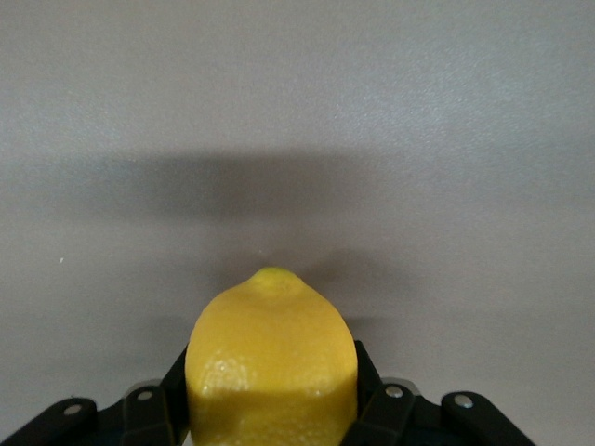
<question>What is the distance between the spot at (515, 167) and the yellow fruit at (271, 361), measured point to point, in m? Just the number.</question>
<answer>0.123</answer>
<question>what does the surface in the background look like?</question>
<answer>it's a plain, smooth grey surface with some soft shadows on it.</answer>
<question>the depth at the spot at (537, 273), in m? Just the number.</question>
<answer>0.155</answer>
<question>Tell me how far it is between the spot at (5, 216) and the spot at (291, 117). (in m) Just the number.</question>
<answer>0.142</answer>
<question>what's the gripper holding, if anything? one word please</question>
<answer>lemon</answer>
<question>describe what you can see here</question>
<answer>a black two-fingered gripper is holding a yellow lemon at the bottom of the view. behind it is a plain grey surface with blurry shadows and nothing else of note on it.</answer>
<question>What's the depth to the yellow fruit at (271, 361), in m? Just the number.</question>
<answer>0.108</answer>
